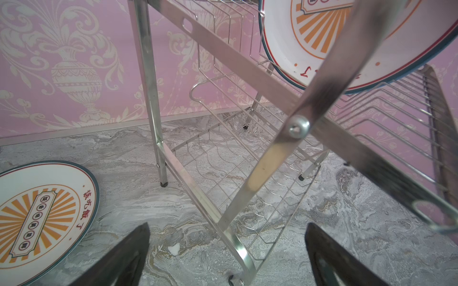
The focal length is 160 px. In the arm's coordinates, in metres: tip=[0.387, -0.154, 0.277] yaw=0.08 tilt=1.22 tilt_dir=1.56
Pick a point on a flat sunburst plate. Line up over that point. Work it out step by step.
Flat sunburst plate: pixel (44, 210)
Where the gripper would land: (190, 275)
Error right in the image ≈ -0.270 m
Error up in the image ≈ 0.078 m
Image right, in the arm's axes = (cos(yaw), sin(yaw)) = (cos(0.08), sin(0.08)) = (0.997, 0.080)
Image up, in the arm's axes = (-sin(yaw), cos(yaw)) = (-0.080, 0.997)
Move = error right · image right + error up · image up = -0.270 · (0.997, 0.080) + 0.078 · (-0.080, 0.997) = (-0.275, 0.056) m
Target = tip + move = (0.387, -0.154) + (-0.275, 0.056) = (0.112, -0.098) m
Length of the move = √((-0.275)² + 0.056²) = 0.281 m
Lined up already (within 0.02 m)? 0.281 ≥ 0.02, so no
